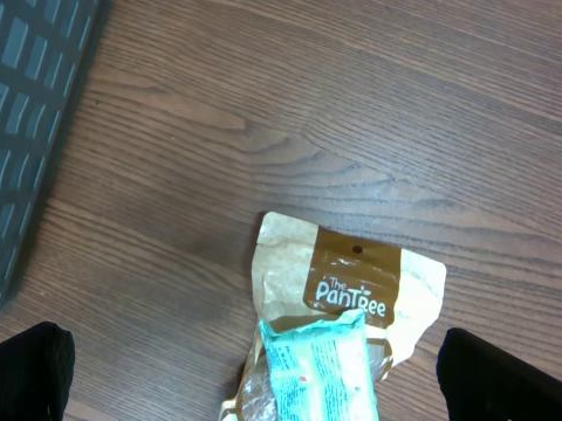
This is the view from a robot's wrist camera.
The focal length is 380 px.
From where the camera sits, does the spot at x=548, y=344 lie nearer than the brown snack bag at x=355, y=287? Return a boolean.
False

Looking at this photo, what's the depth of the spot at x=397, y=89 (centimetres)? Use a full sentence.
In camera coordinates, the spot at x=397, y=89 has a depth of 32.4cm.

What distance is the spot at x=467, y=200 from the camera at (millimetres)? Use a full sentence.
The range from the camera to the spot at x=467, y=200 is 328mm.

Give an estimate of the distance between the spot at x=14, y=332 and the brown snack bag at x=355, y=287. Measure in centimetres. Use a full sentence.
A straight line from the spot at x=14, y=332 to the brown snack bag at x=355, y=287 would be 29.5cm long.

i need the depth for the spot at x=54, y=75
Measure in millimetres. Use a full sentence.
Along the camera's viewing axis, the spot at x=54, y=75 is 245mm out.

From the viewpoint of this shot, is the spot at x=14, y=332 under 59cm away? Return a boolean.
True

